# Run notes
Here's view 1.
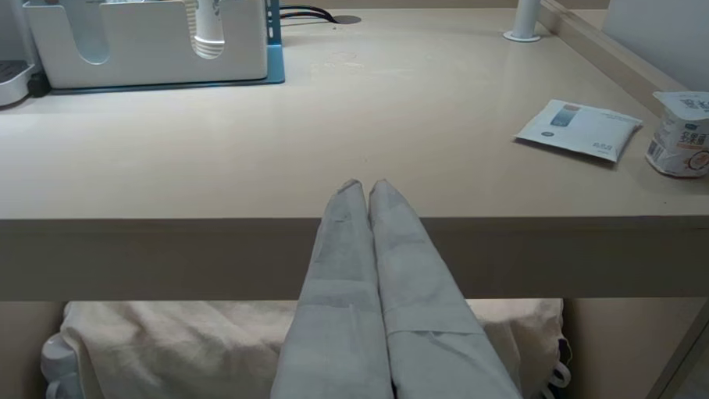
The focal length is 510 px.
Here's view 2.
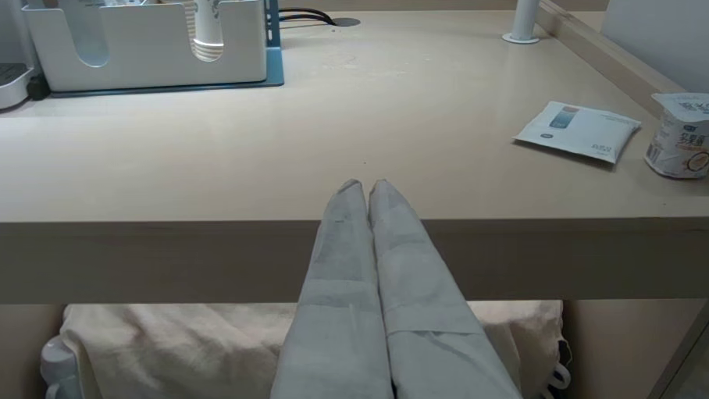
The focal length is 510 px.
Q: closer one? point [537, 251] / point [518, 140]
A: Point [537, 251] is in front.
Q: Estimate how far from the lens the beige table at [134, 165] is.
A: Depth: 18.9 inches.
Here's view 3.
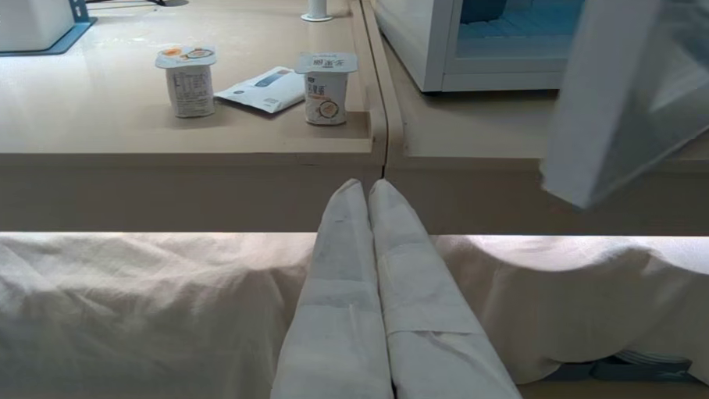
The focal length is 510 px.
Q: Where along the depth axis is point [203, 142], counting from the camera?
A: Roughly 19.8 inches.
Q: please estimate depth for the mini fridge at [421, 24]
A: It's about 23.0 inches away.
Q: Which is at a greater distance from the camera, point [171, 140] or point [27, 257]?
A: Point [27, 257] sits farther back.
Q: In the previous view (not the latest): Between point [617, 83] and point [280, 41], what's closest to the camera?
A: I'd say point [617, 83].
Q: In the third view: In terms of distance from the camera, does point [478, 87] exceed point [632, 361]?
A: No.
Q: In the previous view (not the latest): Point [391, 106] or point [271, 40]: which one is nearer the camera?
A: Closer: point [391, 106]
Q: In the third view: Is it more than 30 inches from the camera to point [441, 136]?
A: No.
